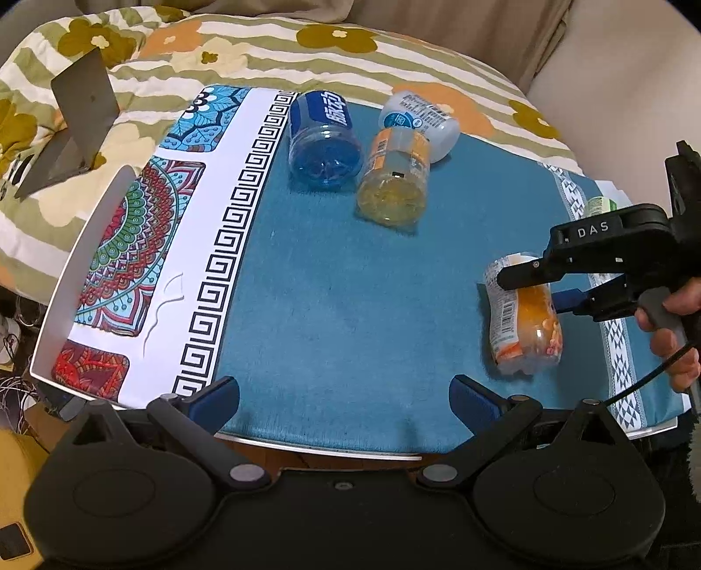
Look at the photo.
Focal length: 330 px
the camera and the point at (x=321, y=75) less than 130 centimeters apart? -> yep
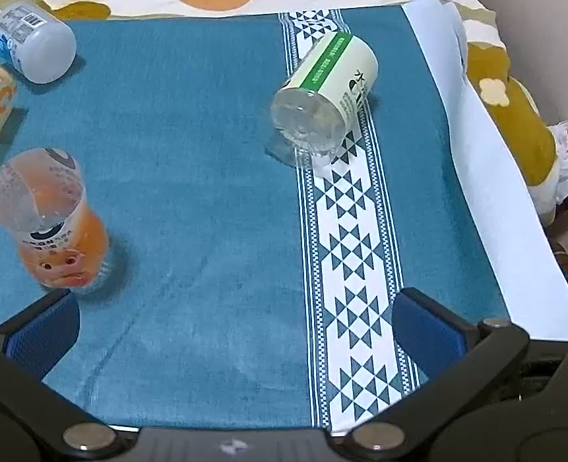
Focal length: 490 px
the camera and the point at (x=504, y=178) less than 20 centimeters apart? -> nope
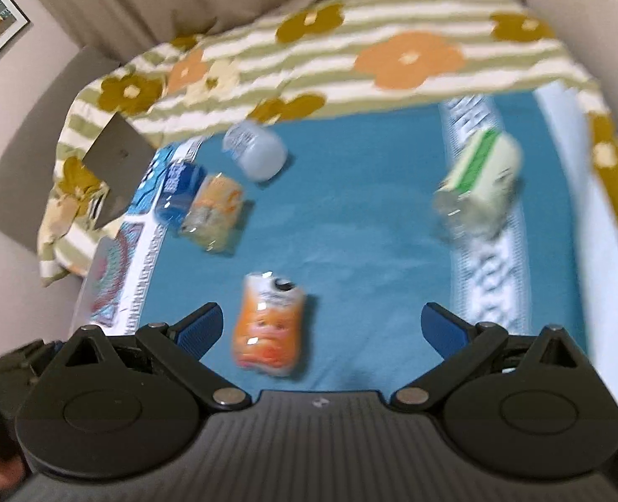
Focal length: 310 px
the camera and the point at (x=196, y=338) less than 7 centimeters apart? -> nope
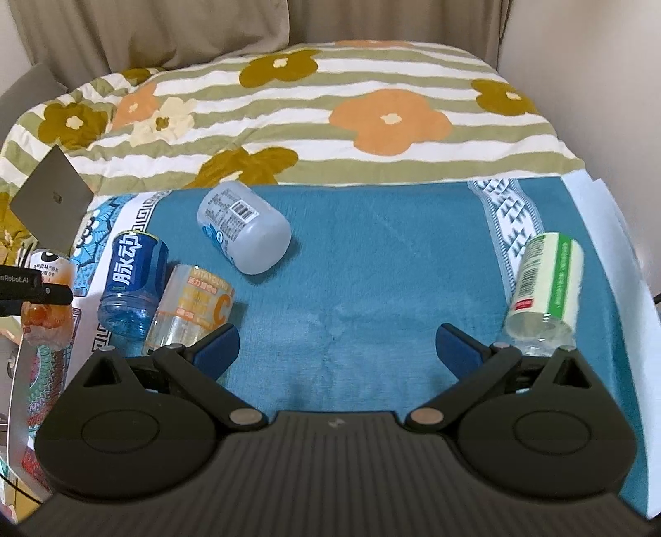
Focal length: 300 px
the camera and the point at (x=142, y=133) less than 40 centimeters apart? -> nope
